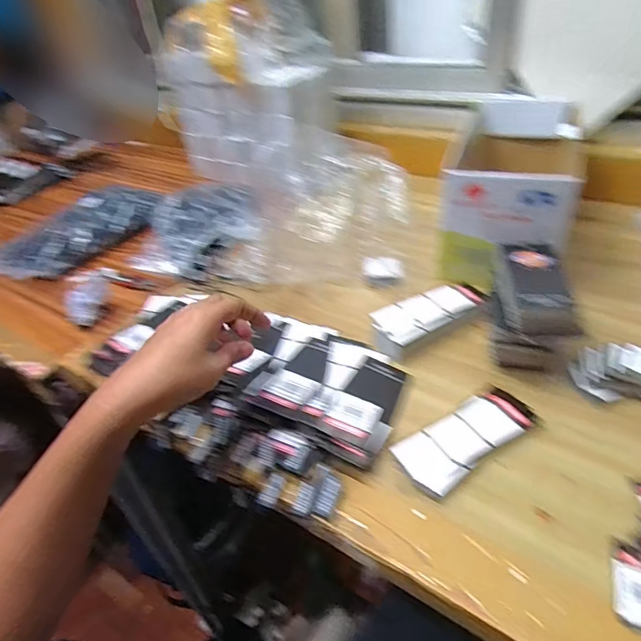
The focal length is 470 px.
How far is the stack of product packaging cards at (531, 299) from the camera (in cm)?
44.0
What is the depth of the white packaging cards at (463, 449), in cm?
37.2
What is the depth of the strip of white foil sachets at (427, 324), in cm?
47.8
